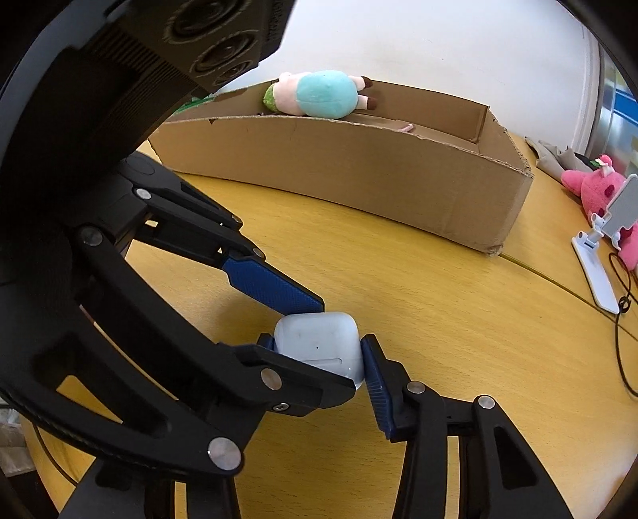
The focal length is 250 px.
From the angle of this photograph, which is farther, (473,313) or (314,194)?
(314,194)

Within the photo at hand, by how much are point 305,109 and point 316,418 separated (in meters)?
0.450

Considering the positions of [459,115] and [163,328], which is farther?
[459,115]

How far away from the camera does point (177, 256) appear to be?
0.183m

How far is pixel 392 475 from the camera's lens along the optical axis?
0.084 meters

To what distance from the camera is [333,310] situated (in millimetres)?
146

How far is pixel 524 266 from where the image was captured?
0.525 ft

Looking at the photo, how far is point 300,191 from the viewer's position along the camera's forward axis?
0.713 feet

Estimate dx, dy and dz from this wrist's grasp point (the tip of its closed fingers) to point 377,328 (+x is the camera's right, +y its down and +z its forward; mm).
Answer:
(35, -6, 8)

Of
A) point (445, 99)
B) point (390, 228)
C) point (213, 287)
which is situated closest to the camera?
point (213, 287)

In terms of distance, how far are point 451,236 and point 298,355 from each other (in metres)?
0.151

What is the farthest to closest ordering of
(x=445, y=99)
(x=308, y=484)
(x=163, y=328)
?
(x=445, y=99) > (x=308, y=484) > (x=163, y=328)

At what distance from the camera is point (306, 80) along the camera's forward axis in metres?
0.328

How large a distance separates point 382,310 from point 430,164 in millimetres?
100

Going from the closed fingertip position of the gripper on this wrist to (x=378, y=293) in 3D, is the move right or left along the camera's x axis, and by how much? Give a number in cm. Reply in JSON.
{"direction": "right", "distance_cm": 3.9}

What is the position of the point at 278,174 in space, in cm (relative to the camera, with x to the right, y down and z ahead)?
(-3.4, -9.3, 21.2)

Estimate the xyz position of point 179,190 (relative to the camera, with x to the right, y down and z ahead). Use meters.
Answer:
(-0.066, -0.041, 0.100)

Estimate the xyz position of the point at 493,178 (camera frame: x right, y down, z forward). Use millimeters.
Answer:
(114, -62, 117)

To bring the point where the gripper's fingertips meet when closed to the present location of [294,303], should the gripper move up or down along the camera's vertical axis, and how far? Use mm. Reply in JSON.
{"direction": "up", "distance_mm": 22}

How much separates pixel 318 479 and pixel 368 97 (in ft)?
1.658

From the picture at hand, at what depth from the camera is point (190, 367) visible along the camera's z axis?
0.048 meters

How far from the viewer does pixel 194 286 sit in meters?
0.162

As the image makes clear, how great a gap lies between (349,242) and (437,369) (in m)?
0.109

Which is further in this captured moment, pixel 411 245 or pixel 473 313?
pixel 411 245

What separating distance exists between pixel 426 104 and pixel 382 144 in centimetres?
34.7

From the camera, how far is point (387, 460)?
90mm

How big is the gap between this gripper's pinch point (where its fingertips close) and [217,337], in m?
0.061
